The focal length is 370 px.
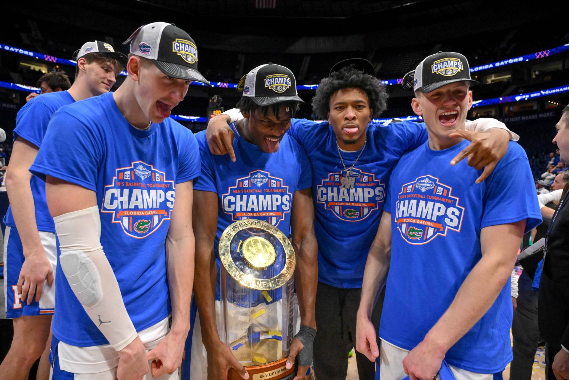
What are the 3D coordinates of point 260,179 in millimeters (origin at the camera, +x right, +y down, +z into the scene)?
(-121, -51, 1864)

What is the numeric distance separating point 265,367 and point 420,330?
0.66m

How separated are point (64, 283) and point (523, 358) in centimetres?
325

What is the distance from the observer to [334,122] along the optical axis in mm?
2084

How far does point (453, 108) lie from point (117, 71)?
2.03m

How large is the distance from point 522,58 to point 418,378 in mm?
18455

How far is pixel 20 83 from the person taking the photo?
1550 centimetres

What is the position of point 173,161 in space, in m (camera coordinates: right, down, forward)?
(-0.45, -0.12, 1.49)

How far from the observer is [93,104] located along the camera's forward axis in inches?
51.4

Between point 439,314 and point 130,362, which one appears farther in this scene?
point 439,314

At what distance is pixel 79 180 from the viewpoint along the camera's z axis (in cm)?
118

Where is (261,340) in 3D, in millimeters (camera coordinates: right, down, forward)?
(-102, 671, 1654)

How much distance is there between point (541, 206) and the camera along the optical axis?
11.7 ft

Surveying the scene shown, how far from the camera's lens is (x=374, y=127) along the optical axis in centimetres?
220

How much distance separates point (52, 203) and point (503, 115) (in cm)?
2060

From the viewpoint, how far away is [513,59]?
1616 cm

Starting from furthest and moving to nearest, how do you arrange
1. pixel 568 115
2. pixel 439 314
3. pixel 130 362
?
pixel 568 115
pixel 439 314
pixel 130 362

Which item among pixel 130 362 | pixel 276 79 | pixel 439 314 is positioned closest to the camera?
pixel 130 362

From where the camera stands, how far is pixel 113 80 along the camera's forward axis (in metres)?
2.35

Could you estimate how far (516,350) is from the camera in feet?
9.75

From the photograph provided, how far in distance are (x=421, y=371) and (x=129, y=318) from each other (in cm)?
111

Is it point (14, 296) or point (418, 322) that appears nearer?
point (418, 322)

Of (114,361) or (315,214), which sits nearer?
(114,361)
